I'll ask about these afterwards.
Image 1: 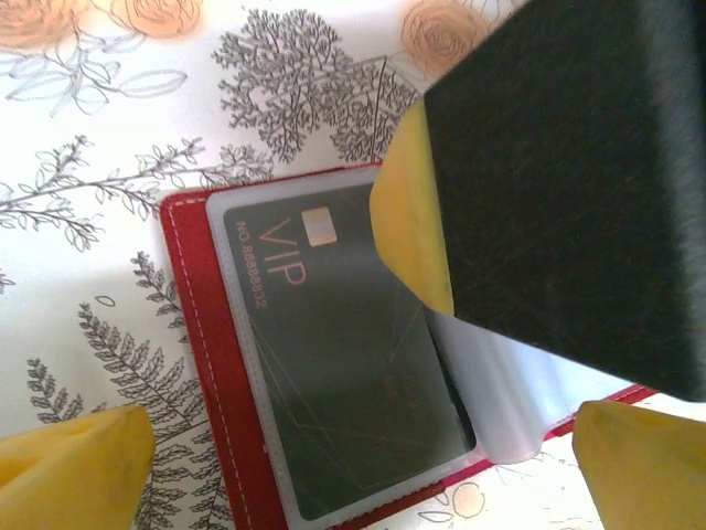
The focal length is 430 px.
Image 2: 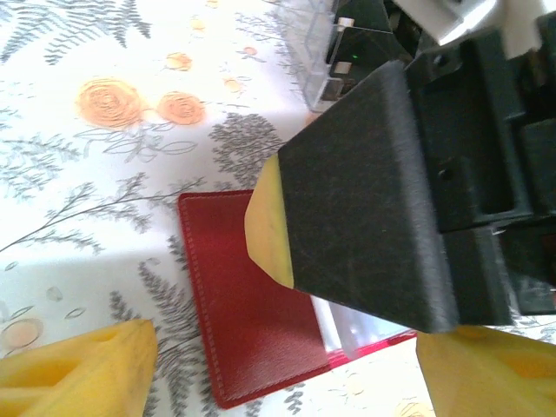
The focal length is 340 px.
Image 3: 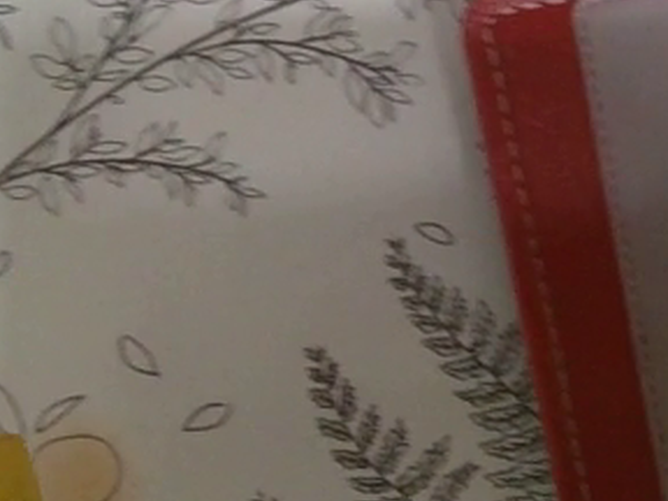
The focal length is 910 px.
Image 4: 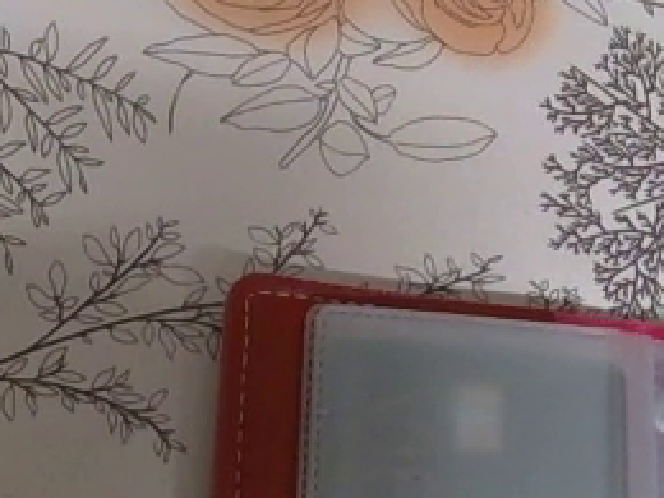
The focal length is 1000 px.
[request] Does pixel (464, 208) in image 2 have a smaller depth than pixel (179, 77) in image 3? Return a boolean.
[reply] true
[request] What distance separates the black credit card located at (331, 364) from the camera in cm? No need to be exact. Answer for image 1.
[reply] 12 cm
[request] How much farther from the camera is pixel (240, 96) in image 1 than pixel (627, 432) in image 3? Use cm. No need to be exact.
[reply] 2 cm
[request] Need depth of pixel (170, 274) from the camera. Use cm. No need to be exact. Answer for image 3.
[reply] 13 cm
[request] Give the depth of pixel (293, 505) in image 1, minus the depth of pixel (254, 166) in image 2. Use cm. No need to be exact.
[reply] -10 cm
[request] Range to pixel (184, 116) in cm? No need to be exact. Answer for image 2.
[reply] 21 cm
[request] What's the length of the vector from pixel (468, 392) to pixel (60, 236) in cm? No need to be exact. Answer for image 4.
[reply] 7 cm
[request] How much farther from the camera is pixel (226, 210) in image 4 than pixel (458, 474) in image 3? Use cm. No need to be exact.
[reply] 4 cm
